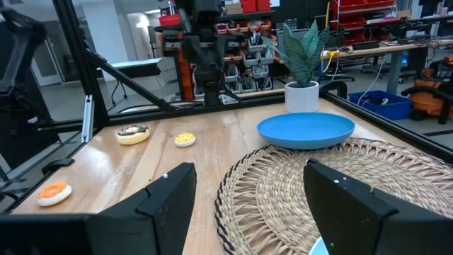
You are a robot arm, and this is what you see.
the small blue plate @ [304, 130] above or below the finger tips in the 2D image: above
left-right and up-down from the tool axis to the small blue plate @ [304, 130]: 6.3 in to the right and 5.1 in down
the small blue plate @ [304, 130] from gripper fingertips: 17.2 in
